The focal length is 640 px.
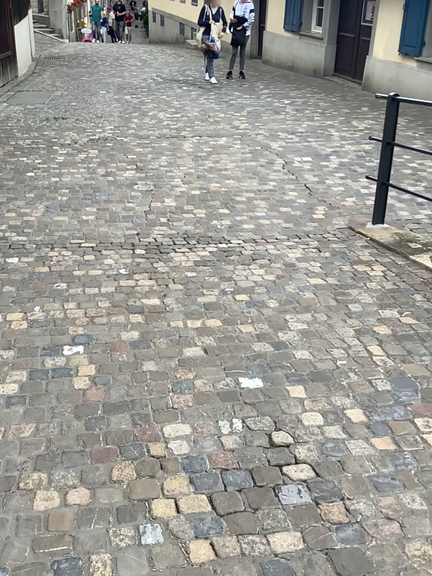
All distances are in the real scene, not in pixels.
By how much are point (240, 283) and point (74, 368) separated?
131cm

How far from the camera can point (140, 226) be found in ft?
15.8

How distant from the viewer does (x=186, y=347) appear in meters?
3.08

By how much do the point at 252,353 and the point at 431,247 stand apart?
2.14 metres

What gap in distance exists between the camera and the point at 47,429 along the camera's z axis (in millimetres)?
2407

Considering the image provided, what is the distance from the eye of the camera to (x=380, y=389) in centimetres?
276

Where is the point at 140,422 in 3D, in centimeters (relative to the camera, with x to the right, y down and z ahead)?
(-29, 52, 248)

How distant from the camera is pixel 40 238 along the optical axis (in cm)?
446

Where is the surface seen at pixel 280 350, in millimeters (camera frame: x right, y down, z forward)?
(304, 295, 3073)

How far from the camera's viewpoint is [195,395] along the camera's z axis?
2.68 meters

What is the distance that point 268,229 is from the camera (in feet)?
16.1

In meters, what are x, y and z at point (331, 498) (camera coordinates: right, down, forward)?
(0.37, 0.68, 2.10)

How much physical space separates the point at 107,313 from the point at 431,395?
164 cm

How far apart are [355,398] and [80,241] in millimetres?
2446

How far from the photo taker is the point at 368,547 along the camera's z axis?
6.23ft

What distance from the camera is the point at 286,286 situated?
3809mm
